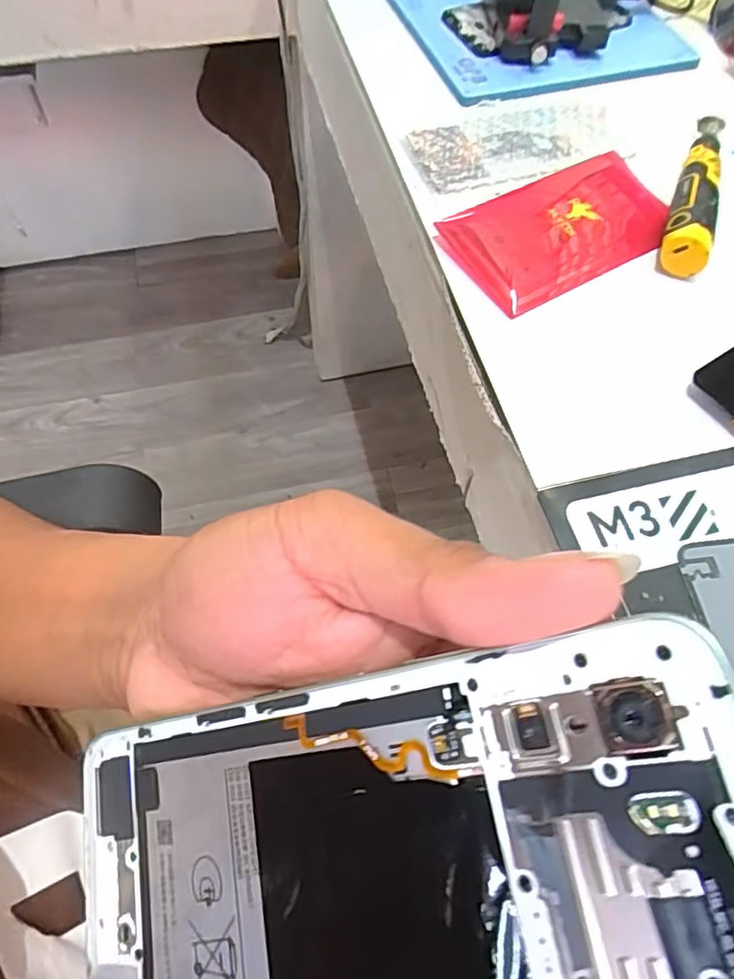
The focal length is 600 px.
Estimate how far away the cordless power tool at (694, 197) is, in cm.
40.7
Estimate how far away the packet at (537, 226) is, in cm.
40.2
